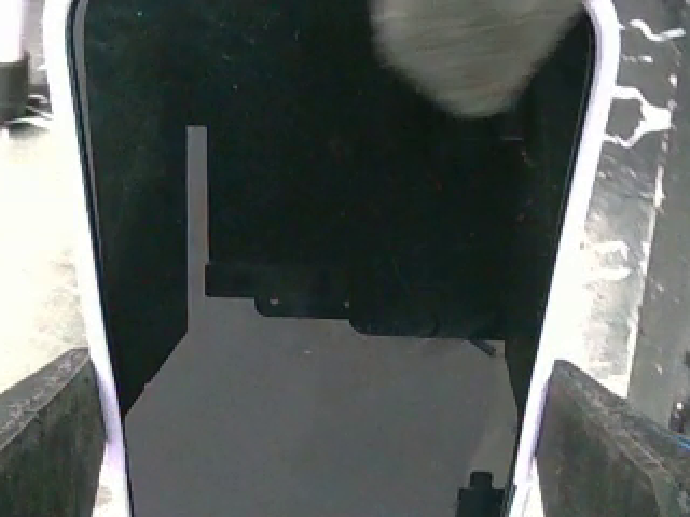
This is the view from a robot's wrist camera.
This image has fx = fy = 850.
what depth is the spot at (535, 102) at
Report lengths in centimetres. Leave out the unit.
11.2

Estimate how far from the lens the spot at (514, 35) is. Report lengths in centimetres. Leave out the unit.
8.2

Please compare the spot at (688, 416) and the spot at (359, 253) and say which is nearer to the camera.
spot at (359, 253)

